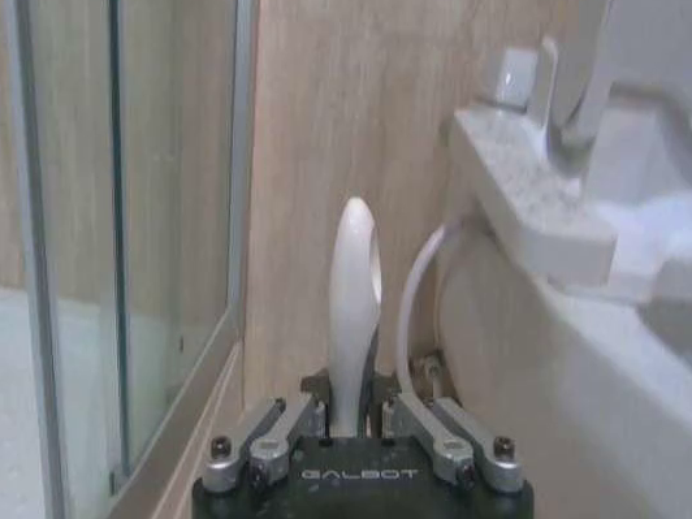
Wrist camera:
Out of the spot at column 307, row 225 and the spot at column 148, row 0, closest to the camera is the spot at column 148, row 0.
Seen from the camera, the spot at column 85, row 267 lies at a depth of 402 mm.
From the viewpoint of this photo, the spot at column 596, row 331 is 350 mm away.
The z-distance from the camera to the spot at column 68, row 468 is 392 mm.
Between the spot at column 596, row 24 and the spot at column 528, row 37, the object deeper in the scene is the spot at column 528, row 37.
